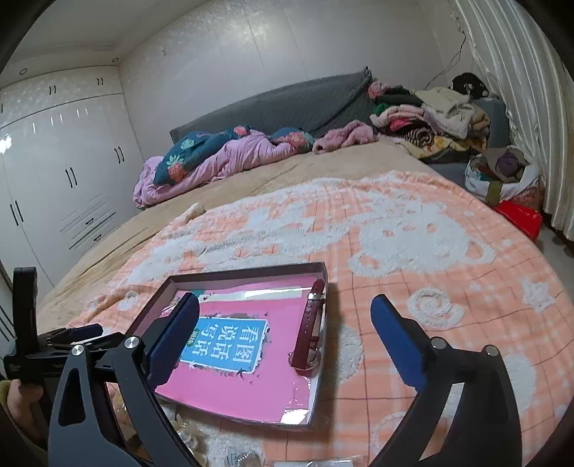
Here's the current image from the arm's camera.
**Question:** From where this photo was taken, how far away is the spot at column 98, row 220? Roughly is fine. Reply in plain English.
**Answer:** Approximately 6 feet.

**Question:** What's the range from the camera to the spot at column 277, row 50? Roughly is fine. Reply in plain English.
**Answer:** About 5 feet.

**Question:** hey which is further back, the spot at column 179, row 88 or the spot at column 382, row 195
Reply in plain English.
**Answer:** My answer is the spot at column 179, row 88.

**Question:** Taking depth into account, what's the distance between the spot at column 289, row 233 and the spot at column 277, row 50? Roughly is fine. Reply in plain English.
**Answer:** Roughly 7 feet in a straight line.

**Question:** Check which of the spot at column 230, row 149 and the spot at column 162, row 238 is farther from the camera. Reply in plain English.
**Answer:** Looks like the spot at column 230, row 149.

